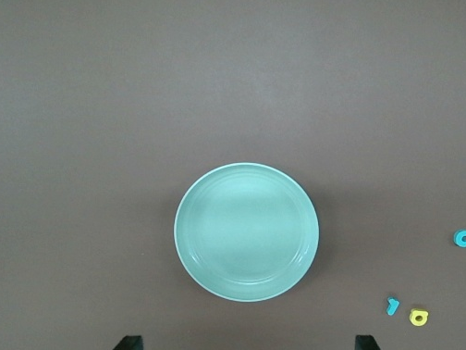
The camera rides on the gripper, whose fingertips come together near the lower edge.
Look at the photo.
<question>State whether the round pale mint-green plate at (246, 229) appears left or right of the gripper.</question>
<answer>Left</answer>
